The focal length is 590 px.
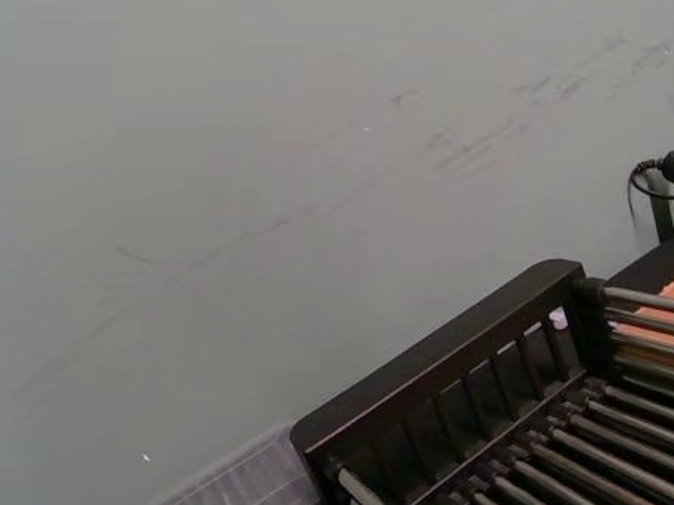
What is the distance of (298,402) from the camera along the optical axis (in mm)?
523

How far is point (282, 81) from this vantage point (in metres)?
0.42

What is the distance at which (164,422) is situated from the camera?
48.1 centimetres

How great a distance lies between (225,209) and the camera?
439 mm

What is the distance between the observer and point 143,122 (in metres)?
0.39

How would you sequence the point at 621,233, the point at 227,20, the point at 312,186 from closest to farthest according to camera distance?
1. the point at 227,20
2. the point at 312,186
3. the point at 621,233

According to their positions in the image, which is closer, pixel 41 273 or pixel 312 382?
pixel 41 273

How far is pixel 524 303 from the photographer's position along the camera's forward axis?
1.325 ft

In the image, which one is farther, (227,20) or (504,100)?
(504,100)

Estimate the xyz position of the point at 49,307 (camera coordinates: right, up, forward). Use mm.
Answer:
(-207, -40, 419)

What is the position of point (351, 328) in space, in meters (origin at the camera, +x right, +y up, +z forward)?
(0.012, -0.065, 0.519)

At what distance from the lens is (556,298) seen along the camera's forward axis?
0.41 metres

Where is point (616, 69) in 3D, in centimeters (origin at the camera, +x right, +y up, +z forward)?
(25.6, 16.9, 54.3)

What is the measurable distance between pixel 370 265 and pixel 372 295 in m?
0.03

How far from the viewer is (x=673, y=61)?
1.878 ft

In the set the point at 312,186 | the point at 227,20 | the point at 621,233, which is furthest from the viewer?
the point at 621,233

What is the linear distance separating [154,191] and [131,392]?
0.16m

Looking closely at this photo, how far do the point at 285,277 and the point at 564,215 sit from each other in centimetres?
28.3

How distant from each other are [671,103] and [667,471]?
39.1 centimetres

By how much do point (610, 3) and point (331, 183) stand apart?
0.30m

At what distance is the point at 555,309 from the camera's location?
16.70 inches

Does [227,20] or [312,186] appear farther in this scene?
[312,186]

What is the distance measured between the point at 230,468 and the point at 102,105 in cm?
30.6
